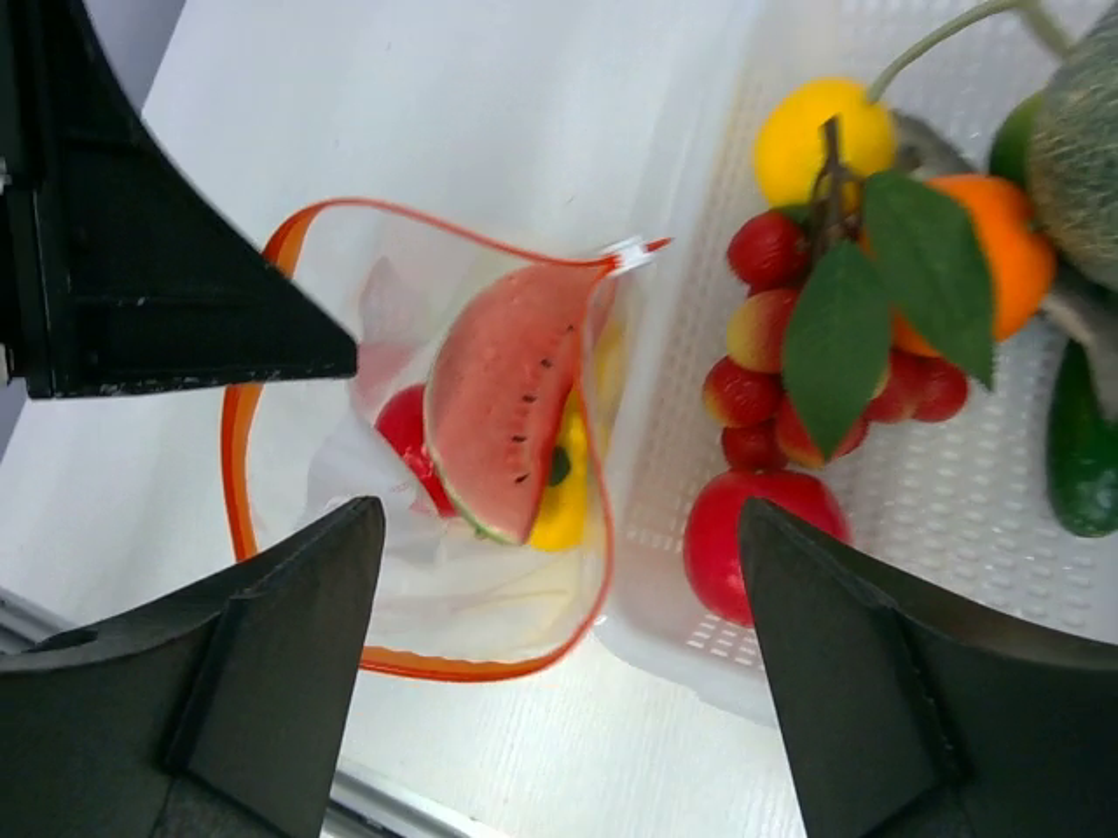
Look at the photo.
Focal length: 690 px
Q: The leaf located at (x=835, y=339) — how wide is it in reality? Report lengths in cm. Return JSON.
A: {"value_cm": 4.0}
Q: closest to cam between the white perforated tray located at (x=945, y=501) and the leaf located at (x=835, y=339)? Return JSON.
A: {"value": "leaf"}
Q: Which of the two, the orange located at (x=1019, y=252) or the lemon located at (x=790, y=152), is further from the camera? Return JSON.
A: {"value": "lemon"}
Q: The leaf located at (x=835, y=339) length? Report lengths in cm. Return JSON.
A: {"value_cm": 6.6}
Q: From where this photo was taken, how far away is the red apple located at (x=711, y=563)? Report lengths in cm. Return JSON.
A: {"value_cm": 30.6}
